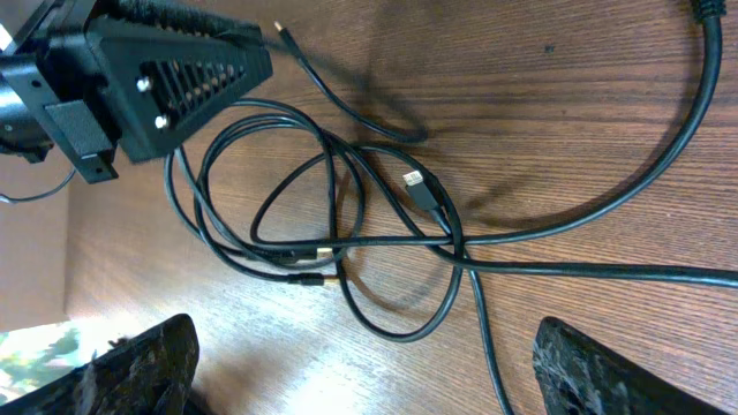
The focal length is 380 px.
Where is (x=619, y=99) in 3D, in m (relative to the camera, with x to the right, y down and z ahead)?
(0.127, -0.053, 0.185)

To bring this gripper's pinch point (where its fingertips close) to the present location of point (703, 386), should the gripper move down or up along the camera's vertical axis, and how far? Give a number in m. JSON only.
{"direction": "down", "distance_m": 0.045}

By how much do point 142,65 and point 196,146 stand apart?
0.309m

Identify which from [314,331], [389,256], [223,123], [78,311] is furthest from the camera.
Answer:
[78,311]

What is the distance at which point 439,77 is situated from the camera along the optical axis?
0.249 m

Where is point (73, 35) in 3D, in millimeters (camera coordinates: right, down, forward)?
(-119, -70, 151)

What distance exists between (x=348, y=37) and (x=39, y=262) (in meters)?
0.889

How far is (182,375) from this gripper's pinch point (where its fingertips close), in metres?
0.044

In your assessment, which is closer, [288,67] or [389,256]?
[389,256]

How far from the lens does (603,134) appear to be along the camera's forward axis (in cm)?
19.0

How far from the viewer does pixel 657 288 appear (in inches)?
6.88

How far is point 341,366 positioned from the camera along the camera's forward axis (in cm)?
30.2

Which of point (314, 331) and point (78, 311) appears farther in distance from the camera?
point (78, 311)

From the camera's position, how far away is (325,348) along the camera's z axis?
1.030 ft

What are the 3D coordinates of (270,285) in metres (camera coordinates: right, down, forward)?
(-0.092, 0.077, 0.362)

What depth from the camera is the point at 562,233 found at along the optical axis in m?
0.201

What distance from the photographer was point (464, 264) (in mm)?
221

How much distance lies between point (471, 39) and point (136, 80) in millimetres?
189

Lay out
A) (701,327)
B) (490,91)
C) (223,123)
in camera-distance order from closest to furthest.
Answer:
(701,327) < (490,91) < (223,123)

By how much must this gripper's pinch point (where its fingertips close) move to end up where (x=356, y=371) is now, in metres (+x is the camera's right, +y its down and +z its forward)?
(-0.007, 0.095, 0.197)

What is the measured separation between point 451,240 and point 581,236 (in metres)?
0.070

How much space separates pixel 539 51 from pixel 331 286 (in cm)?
22.3

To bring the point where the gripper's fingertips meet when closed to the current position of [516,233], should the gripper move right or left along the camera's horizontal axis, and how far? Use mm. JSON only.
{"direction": "right", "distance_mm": 85}

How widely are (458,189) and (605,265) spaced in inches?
3.58

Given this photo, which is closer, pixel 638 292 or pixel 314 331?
pixel 638 292

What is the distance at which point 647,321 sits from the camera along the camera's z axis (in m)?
0.177

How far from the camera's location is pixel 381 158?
27.9 centimetres
